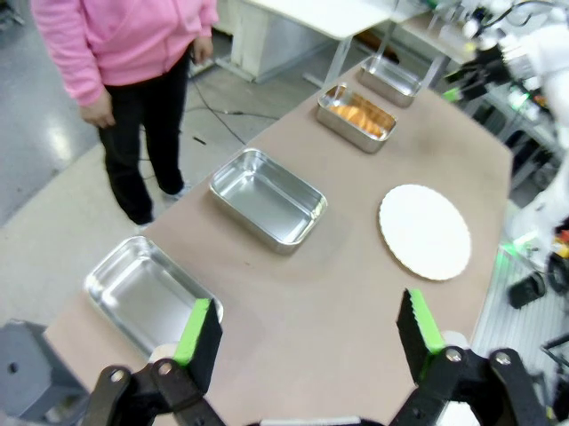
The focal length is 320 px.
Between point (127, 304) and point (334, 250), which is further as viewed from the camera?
point (334, 250)

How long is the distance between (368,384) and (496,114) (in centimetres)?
226.8

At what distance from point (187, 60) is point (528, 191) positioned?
98.55 inches

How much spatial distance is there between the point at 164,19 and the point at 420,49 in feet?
10.402

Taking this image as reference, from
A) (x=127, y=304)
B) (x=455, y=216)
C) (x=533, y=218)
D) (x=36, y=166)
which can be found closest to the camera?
(x=127, y=304)

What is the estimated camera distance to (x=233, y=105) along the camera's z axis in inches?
79.32

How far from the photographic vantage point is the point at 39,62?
1930 mm

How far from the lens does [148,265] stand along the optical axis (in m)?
0.469

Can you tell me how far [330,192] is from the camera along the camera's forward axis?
25.00 inches

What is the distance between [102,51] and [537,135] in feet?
5.791

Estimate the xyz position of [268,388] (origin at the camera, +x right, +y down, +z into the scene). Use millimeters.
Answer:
(-22, 247, 422)

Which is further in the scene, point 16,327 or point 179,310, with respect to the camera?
point 16,327

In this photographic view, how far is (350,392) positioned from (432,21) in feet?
5.822

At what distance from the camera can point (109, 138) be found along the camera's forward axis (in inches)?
35.80

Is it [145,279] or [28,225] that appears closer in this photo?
[145,279]

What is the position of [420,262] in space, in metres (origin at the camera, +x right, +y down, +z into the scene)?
(0.264, 0.086, 0.584)

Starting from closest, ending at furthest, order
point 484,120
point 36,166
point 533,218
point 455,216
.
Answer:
point 455,216
point 533,218
point 36,166
point 484,120

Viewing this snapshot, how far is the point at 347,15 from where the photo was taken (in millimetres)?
1179

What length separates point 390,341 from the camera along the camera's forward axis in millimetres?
497

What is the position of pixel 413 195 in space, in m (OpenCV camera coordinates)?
(0.282, -0.048, 0.665)

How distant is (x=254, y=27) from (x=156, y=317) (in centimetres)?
200.5

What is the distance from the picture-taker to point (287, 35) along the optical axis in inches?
80.75

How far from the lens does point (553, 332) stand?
744 mm
